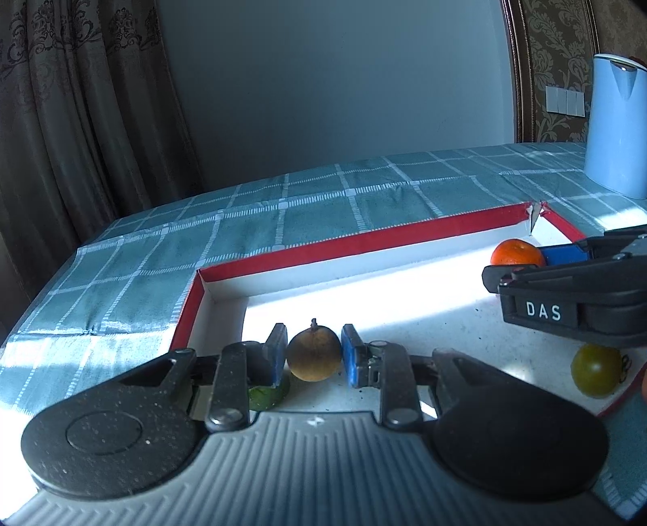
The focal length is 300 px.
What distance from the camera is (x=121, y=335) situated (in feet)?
0.75

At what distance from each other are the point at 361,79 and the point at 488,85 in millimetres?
441

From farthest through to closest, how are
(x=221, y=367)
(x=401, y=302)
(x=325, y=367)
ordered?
1. (x=401, y=302)
2. (x=325, y=367)
3. (x=221, y=367)

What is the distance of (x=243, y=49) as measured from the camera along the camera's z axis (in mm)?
878

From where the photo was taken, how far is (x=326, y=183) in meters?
0.45

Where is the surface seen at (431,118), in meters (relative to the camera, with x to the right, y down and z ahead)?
(0.394, -0.471, 0.899)

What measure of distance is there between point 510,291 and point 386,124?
3.133 ft

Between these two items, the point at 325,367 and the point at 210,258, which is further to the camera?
the point at 210,258

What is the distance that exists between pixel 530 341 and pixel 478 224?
0.12m

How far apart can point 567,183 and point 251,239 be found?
18.40 inches

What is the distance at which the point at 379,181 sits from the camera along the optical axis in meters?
0.43

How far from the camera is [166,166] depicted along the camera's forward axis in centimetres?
99.6

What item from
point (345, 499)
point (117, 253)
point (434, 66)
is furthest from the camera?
point (434, 66)

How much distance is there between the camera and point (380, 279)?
234mm

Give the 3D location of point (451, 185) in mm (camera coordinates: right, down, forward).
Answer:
(183, -96, 370)

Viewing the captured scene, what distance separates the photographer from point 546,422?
4.6cm

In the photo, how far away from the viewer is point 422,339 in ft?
0.59

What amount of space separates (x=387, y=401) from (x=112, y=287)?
1.158 feet

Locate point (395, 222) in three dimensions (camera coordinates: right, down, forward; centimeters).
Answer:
(8.5, -3.7, 31.5)

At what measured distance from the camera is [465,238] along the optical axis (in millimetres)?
239

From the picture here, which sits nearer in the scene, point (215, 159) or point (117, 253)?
point (117, 253)

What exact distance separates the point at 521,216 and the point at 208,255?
0.33 metres

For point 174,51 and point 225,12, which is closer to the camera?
point 225,12
